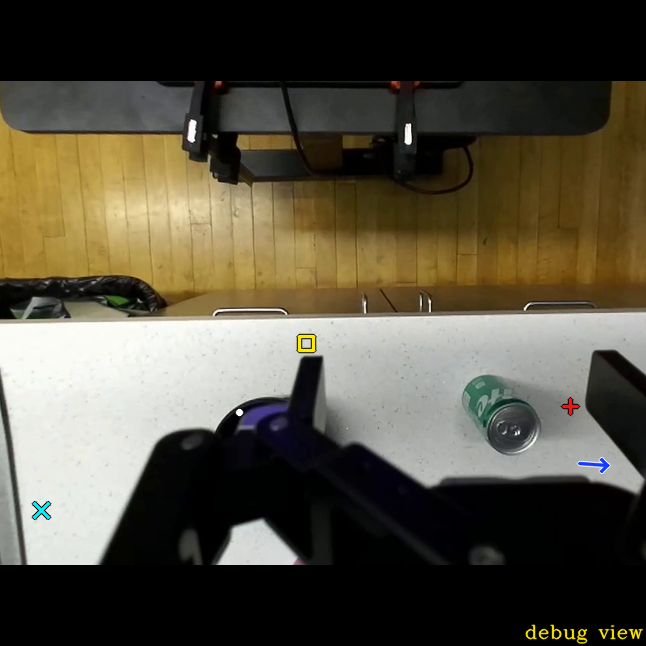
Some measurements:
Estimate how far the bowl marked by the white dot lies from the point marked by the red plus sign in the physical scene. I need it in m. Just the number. 0.392
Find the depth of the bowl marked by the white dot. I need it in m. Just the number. 0.526
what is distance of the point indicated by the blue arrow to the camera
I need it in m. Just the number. 0.588
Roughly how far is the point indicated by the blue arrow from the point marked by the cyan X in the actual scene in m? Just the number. 0.685
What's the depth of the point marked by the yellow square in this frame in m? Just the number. 0.576
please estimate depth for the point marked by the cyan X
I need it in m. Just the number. 0.610
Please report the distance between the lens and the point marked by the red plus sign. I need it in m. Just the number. 0.578
